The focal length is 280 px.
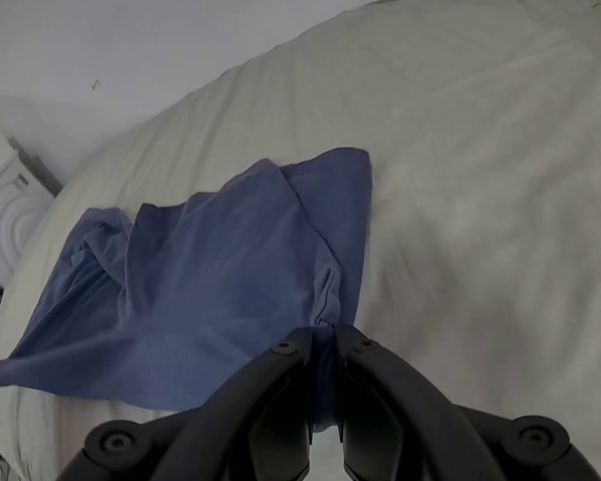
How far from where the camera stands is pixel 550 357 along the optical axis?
10.2 centimetres

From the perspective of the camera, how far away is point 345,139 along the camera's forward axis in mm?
274

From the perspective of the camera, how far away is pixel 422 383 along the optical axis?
66 mm

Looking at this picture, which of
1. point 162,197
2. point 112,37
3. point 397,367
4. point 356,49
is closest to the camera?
point 397,367

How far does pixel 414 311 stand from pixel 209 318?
154mm

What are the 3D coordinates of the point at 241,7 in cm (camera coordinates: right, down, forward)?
(-22.2, -77.0, 71.1)

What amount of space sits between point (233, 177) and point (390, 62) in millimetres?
281

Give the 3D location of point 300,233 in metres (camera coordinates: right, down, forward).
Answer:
(0.000, -0.005, 0.219)

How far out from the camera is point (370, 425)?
71mm

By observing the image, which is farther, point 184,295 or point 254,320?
point 184,295

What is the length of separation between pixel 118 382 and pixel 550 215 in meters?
0.397

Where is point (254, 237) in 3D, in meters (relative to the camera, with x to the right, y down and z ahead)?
(-0.040, -0.002, 0.237)

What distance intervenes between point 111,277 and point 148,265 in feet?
0.259

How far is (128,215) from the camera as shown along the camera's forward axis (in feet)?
1.297

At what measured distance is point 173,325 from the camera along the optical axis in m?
0.231

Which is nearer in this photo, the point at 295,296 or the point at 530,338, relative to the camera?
the point at 530,338

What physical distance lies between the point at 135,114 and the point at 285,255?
3.756 ft

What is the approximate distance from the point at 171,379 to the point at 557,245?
0.300m

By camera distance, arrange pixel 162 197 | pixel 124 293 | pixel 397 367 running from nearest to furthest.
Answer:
1. pixel 397 367
2. pixel 124 293
3. pixel 162 197

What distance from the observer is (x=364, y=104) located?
11.75 inches

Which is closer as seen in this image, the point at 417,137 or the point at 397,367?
the point at 397,367

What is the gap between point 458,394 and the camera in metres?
0.120

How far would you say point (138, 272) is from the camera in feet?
0.915
